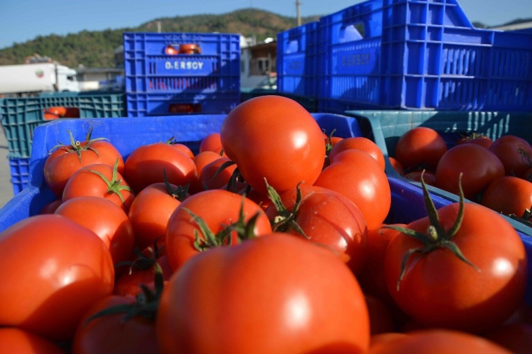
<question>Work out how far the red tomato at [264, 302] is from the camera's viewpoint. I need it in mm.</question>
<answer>280 mm</answer>
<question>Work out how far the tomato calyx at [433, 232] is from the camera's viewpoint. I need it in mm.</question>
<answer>365 mm</answer>
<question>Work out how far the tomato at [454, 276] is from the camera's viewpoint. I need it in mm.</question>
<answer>348 mm</answer>
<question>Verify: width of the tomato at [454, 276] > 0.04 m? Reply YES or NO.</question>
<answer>YES</answer>
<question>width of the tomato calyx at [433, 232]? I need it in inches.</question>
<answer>2.4 in</answer>
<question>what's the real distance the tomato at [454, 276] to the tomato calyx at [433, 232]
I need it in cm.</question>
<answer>3.0 cm</answer>
